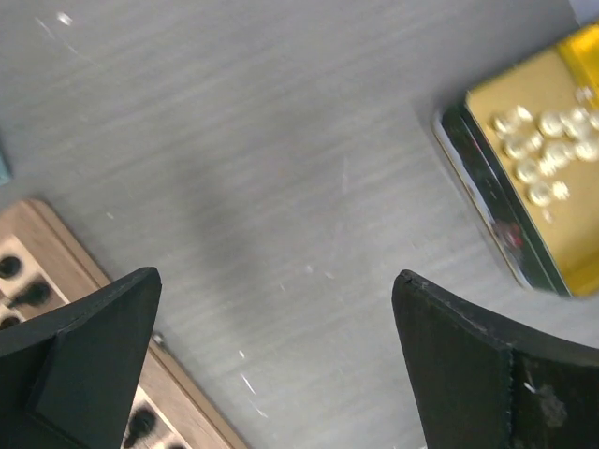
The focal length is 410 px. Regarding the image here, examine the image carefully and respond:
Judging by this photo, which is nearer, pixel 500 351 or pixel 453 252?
pixel 500 351

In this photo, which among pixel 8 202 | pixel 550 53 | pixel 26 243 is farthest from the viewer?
pixel 550 53

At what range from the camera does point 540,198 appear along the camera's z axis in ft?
1.111

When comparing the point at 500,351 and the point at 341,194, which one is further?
the point at 341,194

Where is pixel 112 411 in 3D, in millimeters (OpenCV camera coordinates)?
(-50, 50, 106)

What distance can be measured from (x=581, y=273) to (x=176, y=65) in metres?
0.363

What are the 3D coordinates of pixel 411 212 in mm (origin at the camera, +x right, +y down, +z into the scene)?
(92, -10, 338)

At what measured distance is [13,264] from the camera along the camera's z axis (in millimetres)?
284

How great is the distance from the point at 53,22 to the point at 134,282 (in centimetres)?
30.3

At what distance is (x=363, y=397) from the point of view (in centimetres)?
33.1

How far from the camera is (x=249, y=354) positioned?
1.063 ft

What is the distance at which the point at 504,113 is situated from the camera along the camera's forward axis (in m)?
0.337

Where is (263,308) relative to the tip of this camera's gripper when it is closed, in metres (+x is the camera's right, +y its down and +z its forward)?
(-0.019, 0.048, 0.177)

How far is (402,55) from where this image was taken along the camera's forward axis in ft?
1.116

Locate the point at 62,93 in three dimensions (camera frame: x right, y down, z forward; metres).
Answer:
(-0.190, -0.106, 0.315)

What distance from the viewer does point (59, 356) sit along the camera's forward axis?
0.080 meters

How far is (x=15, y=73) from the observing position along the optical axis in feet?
1.024

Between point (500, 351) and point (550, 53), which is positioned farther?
point (550, 53)

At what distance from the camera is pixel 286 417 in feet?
1.068

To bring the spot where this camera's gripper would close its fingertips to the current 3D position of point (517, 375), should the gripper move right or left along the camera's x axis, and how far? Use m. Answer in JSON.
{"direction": "right", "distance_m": 0.048}

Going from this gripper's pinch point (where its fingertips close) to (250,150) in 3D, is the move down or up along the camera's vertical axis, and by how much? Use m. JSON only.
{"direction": "up", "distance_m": 0.080}

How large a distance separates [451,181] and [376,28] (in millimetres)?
141

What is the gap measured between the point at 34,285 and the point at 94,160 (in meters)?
0.105

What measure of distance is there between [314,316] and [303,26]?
23.7 centimetres

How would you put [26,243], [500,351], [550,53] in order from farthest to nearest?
[550,53]
[26,243]
[500,351]

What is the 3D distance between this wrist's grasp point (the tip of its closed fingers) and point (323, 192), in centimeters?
19.1

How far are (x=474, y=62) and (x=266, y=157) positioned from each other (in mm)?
193
